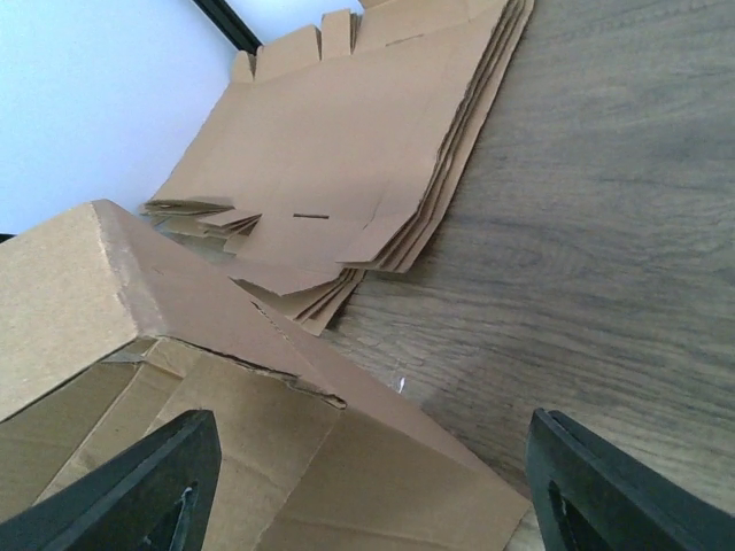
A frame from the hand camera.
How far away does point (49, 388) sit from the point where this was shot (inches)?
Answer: The camera is 3.0 in from point (49, 388).
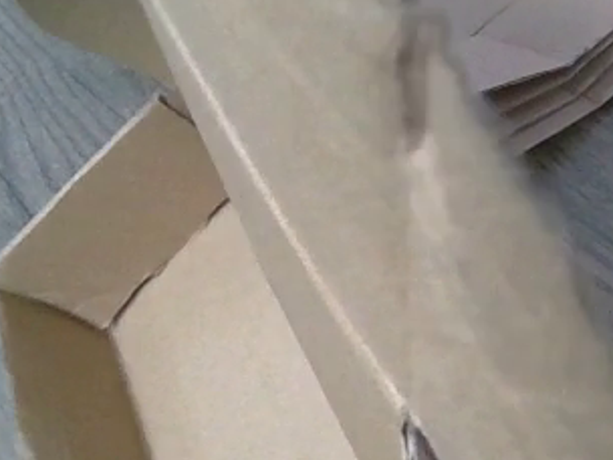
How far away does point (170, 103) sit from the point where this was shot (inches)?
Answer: The camera is 10.1 in from point (170, 103).
